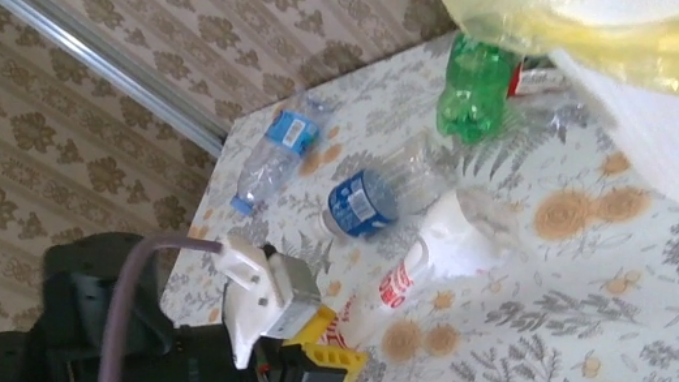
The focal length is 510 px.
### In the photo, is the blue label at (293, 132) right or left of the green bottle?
left

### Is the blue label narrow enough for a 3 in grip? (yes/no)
yes

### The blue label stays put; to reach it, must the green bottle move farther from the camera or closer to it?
farther

